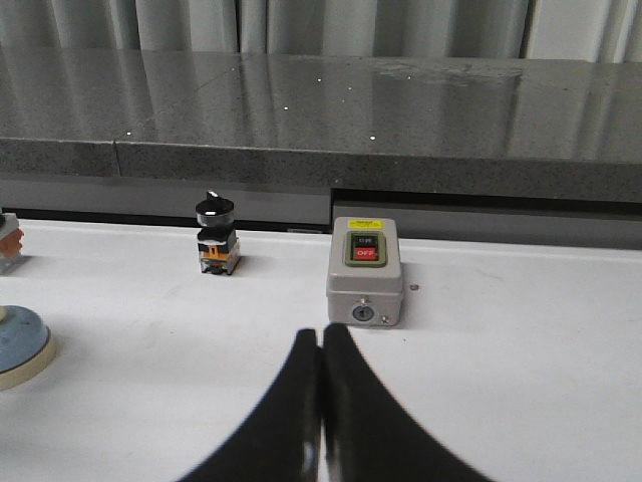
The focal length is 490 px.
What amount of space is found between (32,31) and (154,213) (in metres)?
0.86

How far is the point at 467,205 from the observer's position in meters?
0.52

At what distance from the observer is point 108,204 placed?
55.8 cm

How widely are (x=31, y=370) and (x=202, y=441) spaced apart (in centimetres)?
13.8

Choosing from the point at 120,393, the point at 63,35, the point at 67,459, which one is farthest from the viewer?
the point at 63,35

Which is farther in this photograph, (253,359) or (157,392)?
(253,359)

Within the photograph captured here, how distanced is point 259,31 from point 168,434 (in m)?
0.91

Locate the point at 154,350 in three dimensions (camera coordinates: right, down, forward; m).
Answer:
(-0.124, 0.092, 0.377)

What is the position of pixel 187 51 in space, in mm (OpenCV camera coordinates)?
(-269, -365, 1023)

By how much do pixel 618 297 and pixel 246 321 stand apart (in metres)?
0.33

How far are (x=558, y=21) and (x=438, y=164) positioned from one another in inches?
27.54

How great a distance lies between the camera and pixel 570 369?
0.36 m

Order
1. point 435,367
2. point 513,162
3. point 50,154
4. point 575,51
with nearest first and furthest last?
point 435,367, point 513,162, point 50,154, point 575,51

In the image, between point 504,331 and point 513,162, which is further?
point 513,162

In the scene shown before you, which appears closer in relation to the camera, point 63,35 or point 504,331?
point 504,331

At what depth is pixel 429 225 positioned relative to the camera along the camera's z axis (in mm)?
528

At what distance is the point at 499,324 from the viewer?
0.41 m

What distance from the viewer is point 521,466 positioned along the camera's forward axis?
0.29m

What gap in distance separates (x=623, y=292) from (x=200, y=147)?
420 millimetres

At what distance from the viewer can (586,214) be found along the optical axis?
505mm

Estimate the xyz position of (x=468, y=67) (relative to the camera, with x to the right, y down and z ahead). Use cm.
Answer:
(27.7, -29.6, 91.1)

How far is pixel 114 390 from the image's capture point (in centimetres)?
34.2

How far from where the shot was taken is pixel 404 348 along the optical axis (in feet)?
1.24
